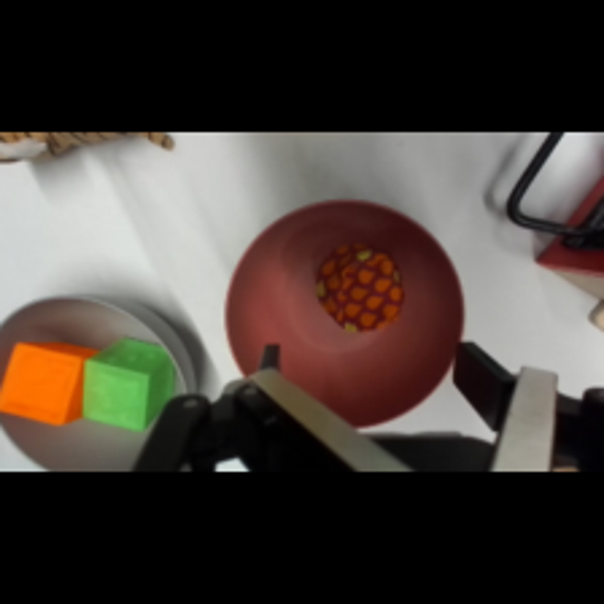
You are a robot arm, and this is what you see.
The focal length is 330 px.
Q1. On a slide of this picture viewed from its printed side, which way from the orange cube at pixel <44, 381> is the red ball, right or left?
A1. right

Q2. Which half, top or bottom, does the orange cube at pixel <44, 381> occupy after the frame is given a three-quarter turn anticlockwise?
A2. top

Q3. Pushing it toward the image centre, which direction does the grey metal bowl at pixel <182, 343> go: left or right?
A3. right

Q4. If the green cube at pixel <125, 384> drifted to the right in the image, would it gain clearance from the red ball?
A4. no

